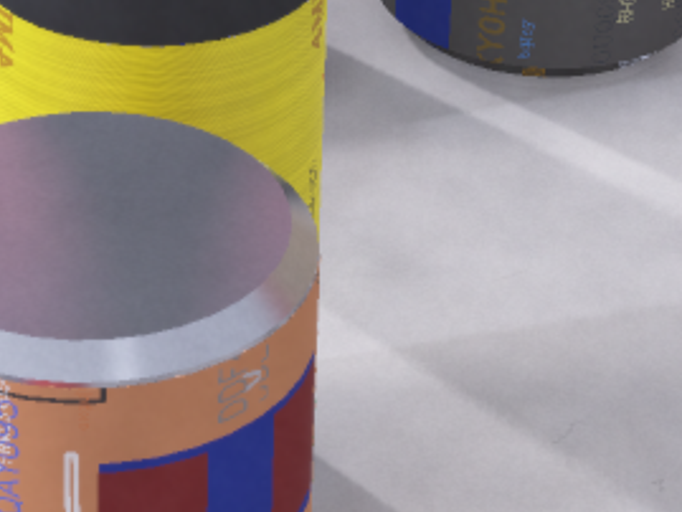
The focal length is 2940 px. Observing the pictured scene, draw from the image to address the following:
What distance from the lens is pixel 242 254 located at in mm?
411

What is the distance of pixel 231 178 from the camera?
1.400 feet

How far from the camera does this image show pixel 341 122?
2.196 ft

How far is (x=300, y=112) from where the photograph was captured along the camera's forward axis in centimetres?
49.5

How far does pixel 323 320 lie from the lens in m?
0.606
